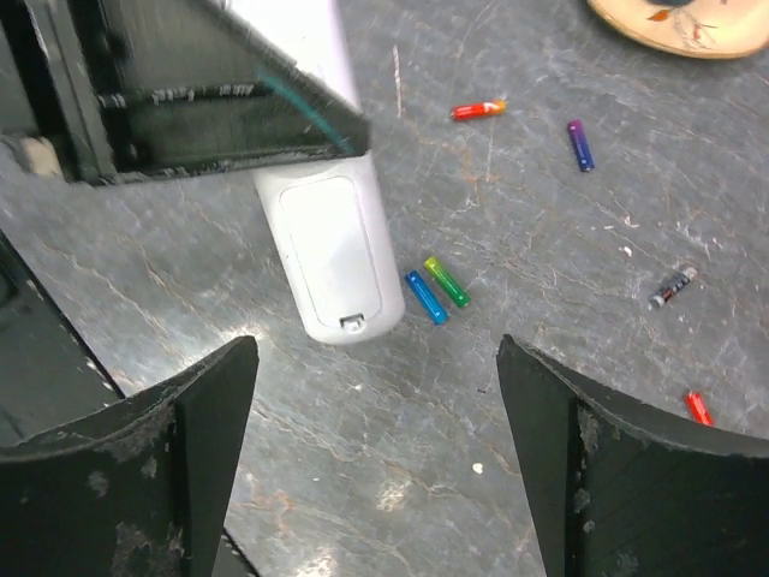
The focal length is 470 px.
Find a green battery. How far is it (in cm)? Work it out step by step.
Pixel: (445, 279)
Opposite edges: (428, 260), (466, 305)
Size in pixels = sqrt((466 - 428)^2 + (305 - 260)^2) = 59 px
Physical size: about 4.3 cm
Depth = focal length * physical size / size in pixels = 470 * 4.3 / 59 = 34.3 cm
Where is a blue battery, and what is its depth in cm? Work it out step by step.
Pixel: (415, 281)
Opposite edges: (410, 273), (444, 323)
Size in pixels = sqrt((444 - 410)^2 + (323 - 273)^2) = 60 px
Physical size: about 4.3 cm
Depth = focal length * physical size / size in pixels = 470 * 4.3 / 60 = 33.7 cm
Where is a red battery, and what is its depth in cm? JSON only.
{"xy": [695, 403], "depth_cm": 33.2}
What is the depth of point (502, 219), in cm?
36.6
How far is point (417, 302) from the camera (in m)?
0.346
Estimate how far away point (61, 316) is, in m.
0.327
